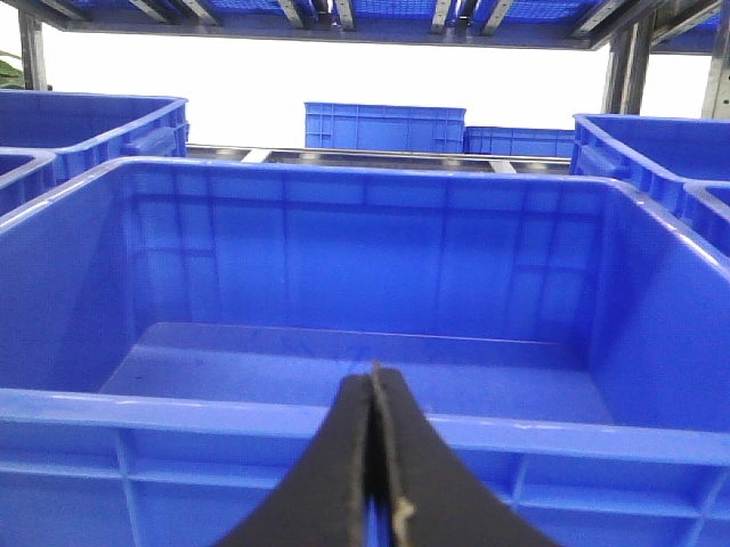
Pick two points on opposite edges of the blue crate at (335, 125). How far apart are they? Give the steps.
Physical size ≈ 41.8 cm
Edge pixels: (306, 124), (462, 131)
Size in pixels = √((462 − 306)² + (131 − 124)²) = 156 px
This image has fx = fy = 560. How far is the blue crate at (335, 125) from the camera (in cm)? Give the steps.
Depth = focal length × physical size / size in pixels = 560 × 41.8 / 156 = 150.1 cm
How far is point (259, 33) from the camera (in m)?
2.037
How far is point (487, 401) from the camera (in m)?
0.450
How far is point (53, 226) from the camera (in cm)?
37.9
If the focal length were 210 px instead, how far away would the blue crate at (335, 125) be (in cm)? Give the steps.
Depth = focal length × physical size / size in pixels = 210 × 41.8 / 156 = 56.3 cm
